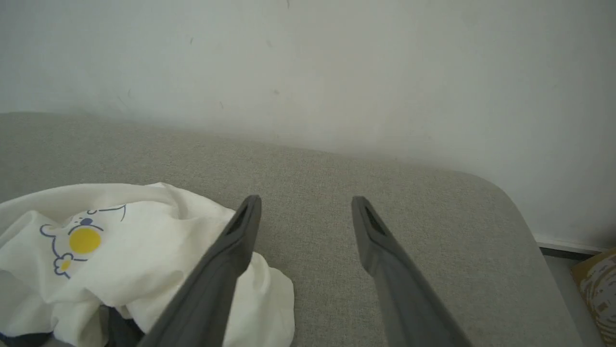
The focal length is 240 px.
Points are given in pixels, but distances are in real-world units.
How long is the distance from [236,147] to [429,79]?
342 mm

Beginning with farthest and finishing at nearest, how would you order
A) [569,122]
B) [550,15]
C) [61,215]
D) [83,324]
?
[569,122] > [550,15] > [61,215] > [83,324]

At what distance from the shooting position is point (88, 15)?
420 millimetres

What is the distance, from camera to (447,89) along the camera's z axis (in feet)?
1.28

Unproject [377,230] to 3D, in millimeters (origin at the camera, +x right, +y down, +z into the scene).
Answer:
(27, 22, 88)

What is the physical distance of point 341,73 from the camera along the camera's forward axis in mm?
405

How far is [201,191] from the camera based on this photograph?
32.9 centimetres

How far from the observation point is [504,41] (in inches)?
12.79

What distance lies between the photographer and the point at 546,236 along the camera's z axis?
603 mm

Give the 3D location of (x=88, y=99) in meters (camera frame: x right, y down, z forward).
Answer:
(-0.543, -0.185, 0.575)

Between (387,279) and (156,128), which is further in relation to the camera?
(156,128)

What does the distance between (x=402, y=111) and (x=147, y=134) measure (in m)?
0.47

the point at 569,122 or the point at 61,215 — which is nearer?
the point at 61,215

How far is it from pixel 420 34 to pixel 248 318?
41.3 centimetres

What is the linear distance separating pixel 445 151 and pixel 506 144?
0.10 meters

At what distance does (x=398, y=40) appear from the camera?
35.3cm

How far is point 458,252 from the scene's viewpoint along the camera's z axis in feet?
0.95
